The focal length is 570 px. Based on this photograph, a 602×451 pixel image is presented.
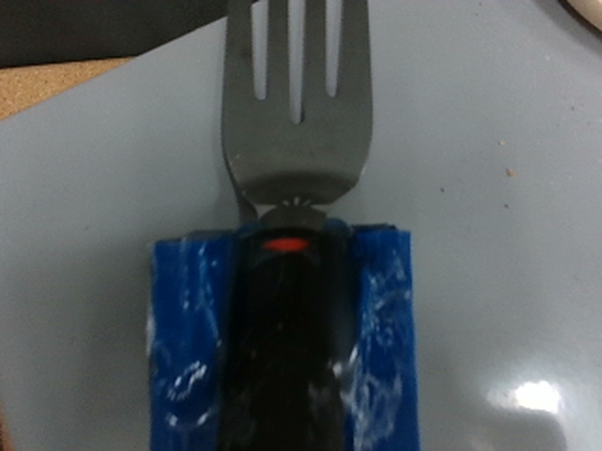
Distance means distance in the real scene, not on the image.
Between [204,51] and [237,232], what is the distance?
70 mm

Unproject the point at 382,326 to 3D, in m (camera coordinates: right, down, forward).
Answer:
(0.013, 0.018, 0.104)

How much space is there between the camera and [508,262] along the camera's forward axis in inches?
5.97

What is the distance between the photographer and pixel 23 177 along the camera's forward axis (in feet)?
0.541

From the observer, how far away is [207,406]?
104 millimetres

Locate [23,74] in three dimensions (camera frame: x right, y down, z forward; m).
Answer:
(-0.227, -0.119, 0.458)

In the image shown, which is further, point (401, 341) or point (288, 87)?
point (288, 87)

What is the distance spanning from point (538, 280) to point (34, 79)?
43.2 cm

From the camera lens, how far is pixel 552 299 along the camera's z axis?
0.149m

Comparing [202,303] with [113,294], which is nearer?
[202,303]

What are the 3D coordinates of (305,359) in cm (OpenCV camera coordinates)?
(-0.1, 2.4, 10.0)

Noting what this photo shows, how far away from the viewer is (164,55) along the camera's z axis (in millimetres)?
173

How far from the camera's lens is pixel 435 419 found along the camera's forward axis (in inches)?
5.60

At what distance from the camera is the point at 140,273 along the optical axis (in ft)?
0.510

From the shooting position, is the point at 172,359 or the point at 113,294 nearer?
the point at 172,359

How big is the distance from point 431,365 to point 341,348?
5.1 cm

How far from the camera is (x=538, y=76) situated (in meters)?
0.166

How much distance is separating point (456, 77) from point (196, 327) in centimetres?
10.7

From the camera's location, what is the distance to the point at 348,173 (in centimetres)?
15.6

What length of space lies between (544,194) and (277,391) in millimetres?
98

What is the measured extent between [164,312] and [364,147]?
77 mm
